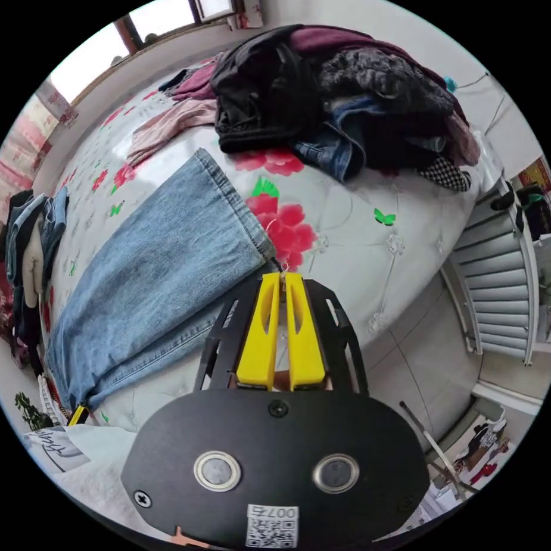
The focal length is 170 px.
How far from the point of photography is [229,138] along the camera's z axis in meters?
0.254

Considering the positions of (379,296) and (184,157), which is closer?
(379,296)

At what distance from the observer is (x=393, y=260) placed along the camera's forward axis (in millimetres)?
230

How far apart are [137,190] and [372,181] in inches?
20.22

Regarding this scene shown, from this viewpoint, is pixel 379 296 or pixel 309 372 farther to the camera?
pixel 379 296

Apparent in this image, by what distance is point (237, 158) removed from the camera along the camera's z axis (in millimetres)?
281

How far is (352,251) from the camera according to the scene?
9.35 inches

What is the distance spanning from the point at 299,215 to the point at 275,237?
0.052 metres

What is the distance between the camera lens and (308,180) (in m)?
0.263

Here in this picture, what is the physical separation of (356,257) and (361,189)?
0.132m

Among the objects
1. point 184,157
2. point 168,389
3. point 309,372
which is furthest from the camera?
point 184,157

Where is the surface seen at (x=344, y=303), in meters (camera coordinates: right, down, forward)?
(0.099, 0.040, 0.227)

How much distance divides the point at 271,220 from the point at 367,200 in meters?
0.172

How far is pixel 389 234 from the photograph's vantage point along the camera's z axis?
23.7cm

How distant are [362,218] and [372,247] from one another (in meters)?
0.051

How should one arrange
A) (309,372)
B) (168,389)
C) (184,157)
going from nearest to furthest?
(309,372) → (168,389) → (184,157)

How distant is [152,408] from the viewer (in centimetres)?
20.9

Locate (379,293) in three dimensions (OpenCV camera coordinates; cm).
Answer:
(15.8, 2.7, 22.6)

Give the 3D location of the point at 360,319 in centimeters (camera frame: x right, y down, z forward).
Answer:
(12.6, 6.4, 22.4)

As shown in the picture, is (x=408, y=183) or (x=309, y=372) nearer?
(x=309, y=372)

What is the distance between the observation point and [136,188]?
29.2cm

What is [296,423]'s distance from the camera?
39 millimetres

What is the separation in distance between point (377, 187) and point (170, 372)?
492mm
